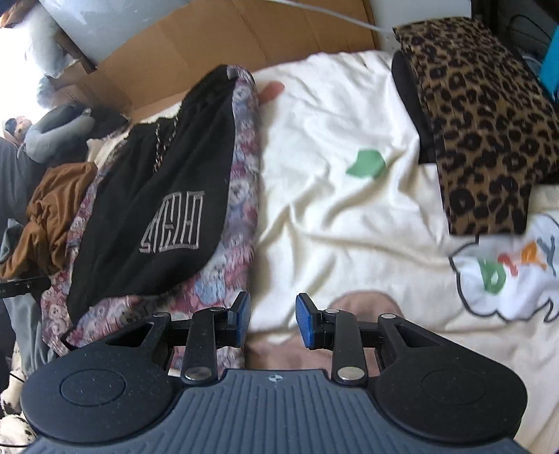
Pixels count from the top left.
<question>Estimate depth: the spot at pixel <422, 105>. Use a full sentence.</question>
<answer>Seen from the camera, the spot at pixel <422, 105> lies at a depth of 227 millimeters.</answer>
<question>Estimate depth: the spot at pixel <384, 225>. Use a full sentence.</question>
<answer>Seen from the camera, the spot at pixel <384, 225> lies at a depth of 222 millimeters.</answer>
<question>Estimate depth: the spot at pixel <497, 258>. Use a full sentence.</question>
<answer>Seen from the camera, the spot at pixel <497, 258> lies at a depth of 174 millimeters.</answer>
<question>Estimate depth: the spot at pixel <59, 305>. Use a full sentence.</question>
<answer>Seen from the camera, the spot at pixel <59, 305> lies at a depth of 376 millimeters.</answer>
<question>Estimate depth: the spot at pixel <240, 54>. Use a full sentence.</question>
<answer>Seen from the camera, the spot at pixel <240, 54> lies at a depth of 448 millimeters.</answer>
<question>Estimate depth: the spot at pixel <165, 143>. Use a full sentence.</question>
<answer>Seen from the camera, the spot at pixel <165, 143> lies at a depth of 398 millimeters.</answer>
